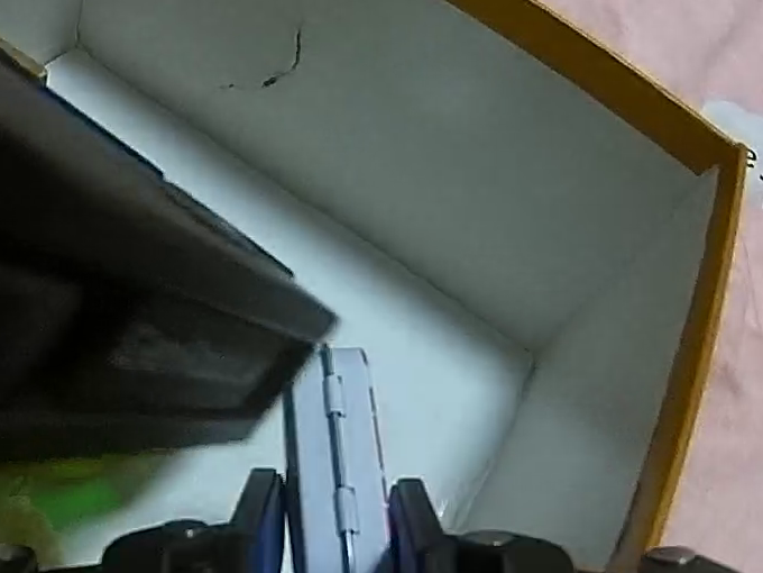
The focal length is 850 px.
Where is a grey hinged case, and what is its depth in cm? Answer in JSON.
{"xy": [339, 492], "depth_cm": 11.8}
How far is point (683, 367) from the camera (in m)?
0.16
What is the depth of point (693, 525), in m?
0.23
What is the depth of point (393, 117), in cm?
25.8
